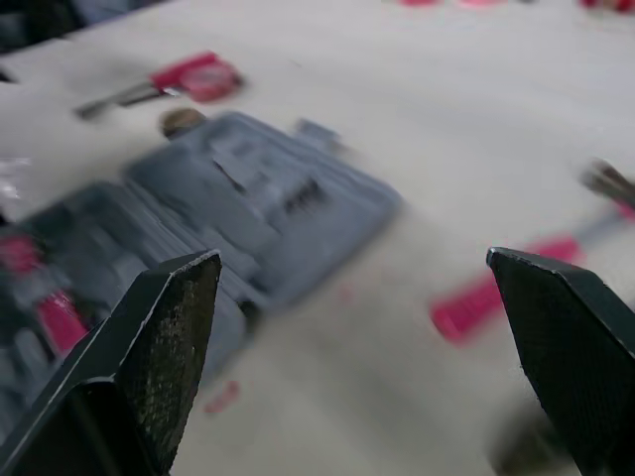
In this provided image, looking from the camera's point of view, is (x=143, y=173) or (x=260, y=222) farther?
(x=143, y=173)

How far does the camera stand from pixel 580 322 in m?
0.067

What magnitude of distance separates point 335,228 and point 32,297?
0.616ft

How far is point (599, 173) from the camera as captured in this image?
0.880 feet

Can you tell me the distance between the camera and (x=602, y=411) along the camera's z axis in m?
0.063

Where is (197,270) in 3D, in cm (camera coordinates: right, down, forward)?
(-2.7, 0.6, 8.6)

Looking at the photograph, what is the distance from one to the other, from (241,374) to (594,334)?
0.544ft

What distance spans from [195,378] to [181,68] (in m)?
0.458

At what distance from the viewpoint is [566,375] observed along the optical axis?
0.072 meters

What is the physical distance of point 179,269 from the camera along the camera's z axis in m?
0.078

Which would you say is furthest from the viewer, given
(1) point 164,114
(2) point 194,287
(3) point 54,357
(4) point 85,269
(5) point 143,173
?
(1) point 164,114

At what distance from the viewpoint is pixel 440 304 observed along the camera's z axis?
0.209 metres

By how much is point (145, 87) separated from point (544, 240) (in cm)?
46.3

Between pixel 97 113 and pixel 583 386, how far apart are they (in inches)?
20.26

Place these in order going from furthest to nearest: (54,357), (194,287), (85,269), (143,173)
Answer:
1. (143,173)
2. (85,269)
3. (54,357)
4. (194,287)

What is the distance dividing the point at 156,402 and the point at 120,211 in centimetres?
25.3

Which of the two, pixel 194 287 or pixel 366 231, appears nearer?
pixel 194 287

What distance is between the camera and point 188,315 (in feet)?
0.257

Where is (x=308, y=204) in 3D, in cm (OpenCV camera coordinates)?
(-0.8, -2.6, 26.3)

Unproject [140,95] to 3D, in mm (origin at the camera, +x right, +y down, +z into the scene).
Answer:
(-213, -176, 461)

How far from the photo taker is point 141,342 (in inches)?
2.37

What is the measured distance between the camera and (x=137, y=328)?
61 mm
